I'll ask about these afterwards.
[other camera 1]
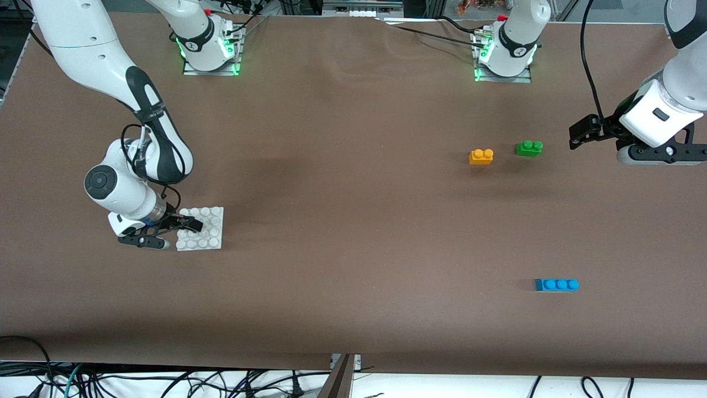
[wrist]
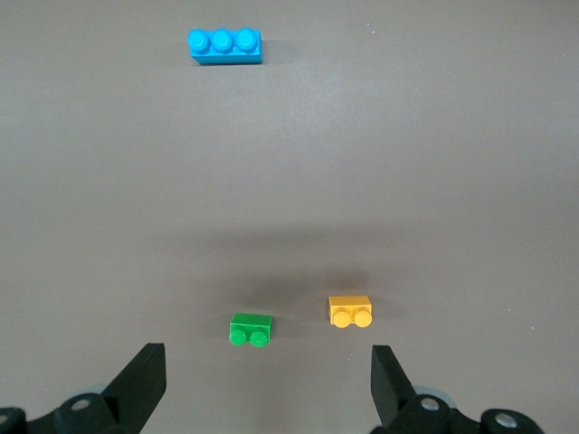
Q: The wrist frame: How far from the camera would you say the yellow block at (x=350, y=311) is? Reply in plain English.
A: The yellow block at (x=350, y=311) sits about 0.529 meters away.
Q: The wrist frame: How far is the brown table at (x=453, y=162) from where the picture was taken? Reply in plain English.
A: It's about 0.526 meters away.
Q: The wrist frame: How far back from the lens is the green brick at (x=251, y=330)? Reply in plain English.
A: I'd say 0.534 meters.
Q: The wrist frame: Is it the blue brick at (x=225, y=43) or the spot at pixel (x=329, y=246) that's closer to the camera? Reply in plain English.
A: Looks like the blue brick at (x=225, y=43).
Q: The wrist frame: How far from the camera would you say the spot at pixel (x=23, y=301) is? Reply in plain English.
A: It's roughly 0.575 meters from the lens.
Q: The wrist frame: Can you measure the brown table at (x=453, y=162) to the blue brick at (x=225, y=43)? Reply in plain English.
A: Approximately 0.367 meters.
